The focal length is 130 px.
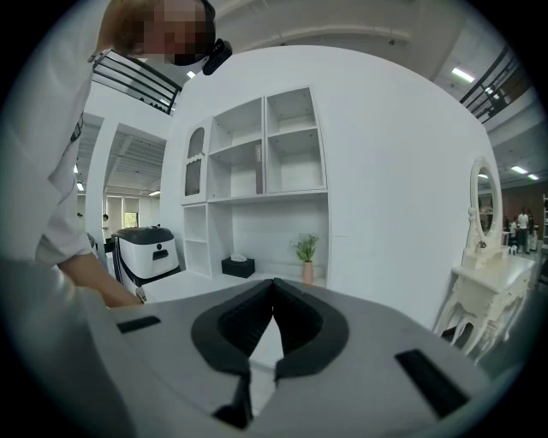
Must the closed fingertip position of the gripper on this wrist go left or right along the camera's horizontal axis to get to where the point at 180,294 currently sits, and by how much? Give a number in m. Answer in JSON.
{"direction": "left", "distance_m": 0.489}

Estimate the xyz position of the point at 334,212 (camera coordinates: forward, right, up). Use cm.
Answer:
(70.0, 34.8, 2.8)

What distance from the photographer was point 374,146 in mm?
591

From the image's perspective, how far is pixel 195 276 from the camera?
2.487 ft

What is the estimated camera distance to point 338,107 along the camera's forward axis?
0.644 m

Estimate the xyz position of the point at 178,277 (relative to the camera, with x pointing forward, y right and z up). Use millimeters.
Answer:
(719, -649, -412)

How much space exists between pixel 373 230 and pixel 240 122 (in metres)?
1.150

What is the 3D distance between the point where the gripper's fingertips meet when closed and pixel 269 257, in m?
0.786

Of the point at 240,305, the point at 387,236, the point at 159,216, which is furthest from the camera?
the point at 159,216

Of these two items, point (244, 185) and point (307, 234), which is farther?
point (244, 185)

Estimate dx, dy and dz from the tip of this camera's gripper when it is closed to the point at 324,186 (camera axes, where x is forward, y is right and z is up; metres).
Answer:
(0.408, 0.223, 0.181)

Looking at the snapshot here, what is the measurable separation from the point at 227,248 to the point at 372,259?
954mm

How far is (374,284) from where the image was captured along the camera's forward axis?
612 millimetres

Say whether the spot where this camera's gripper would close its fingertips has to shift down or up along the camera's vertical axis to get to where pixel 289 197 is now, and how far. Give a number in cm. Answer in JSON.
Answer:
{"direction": "up", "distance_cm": 15.6}

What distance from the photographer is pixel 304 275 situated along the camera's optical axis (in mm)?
687

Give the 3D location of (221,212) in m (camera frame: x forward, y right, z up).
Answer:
(0.850, -0.358, 0.033)

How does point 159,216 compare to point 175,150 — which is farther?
point 159,216

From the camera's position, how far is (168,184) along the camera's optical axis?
1.339 m

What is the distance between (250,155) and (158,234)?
1055mm

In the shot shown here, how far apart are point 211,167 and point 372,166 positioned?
98.6 cm

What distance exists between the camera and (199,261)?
929mm

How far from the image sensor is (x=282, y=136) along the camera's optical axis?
593 mm

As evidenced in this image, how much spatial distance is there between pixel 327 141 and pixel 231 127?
0.729 m

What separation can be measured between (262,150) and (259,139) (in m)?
0.073

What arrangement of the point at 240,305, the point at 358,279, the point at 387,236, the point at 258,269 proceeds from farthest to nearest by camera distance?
the point at 258,269, the point at 358,279, the point at 387,236, the point at 240,305

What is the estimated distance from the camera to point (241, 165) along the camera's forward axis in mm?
917

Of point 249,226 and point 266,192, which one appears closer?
point 266,192
